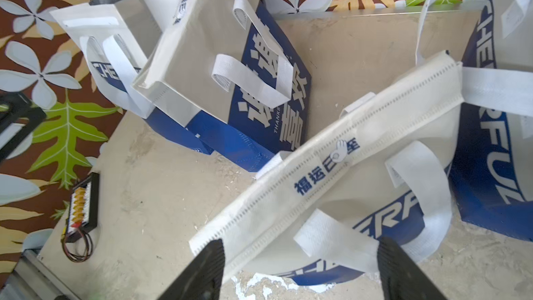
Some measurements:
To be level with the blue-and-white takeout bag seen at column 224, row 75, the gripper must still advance 178 millimeters.
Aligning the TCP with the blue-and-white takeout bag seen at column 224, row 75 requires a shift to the left.
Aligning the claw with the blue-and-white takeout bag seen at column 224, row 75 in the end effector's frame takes 82 millimeters to the left and 20 millimeters up.
